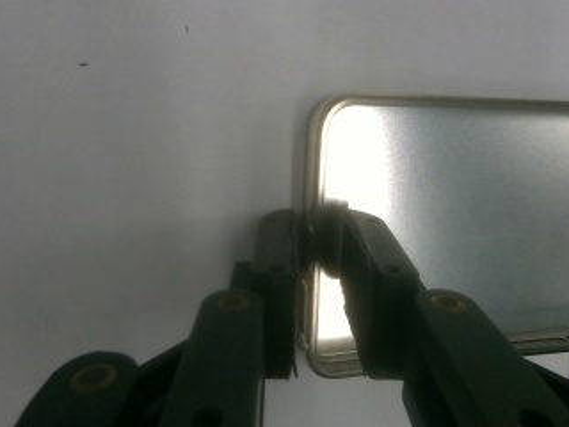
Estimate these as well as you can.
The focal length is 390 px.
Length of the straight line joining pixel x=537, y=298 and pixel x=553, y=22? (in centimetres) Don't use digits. Nine centimetres
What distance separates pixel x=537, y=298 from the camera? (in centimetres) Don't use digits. Thirteen centimetres
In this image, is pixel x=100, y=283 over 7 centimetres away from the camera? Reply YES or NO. YES
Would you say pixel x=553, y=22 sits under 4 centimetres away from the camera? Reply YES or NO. NO
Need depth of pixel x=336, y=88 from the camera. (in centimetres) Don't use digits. Ten centimetres
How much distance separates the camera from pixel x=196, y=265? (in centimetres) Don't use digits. Ten centimetres
